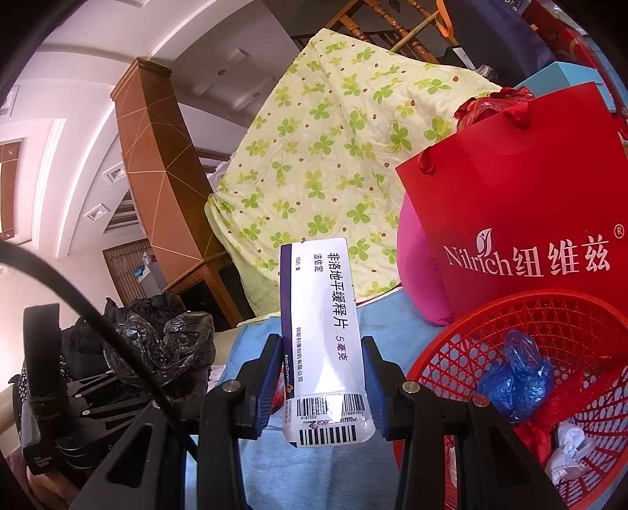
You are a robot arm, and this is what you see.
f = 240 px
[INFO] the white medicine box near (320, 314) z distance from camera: 12 cm
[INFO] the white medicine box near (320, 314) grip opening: 4 cm
